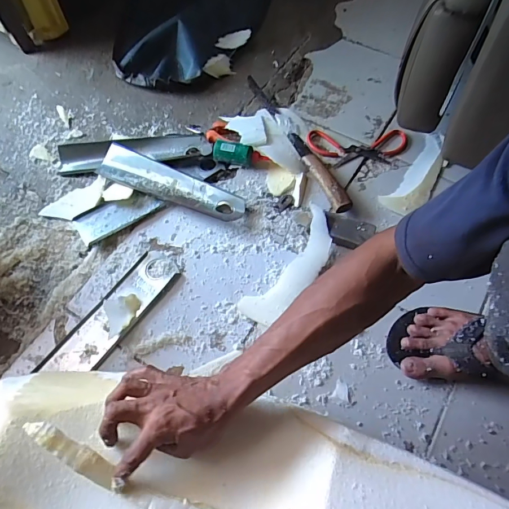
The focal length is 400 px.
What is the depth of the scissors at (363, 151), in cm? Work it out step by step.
Edges: (306, 142), (408, 142)
Physical size parallel to the image plane ≈ 21.1 cm
Apparent size = 408 − 306 = 102 px
Distance = focal length × physical size ÷ apparent size = 400 × 21.1 ÷ 102 = 82.7 cm
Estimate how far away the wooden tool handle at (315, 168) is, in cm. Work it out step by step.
Edges: (294, 133), (344, 212)
Physical size parallel to the image plane ≈ 18.4 cm
Apparent size = √((344 − 294)² + (212 − 133)²) = 93 px
Distance = focal length × physical size ÷ apparent size = 400 × 18.4 ÷ 93 = 79.1 cm
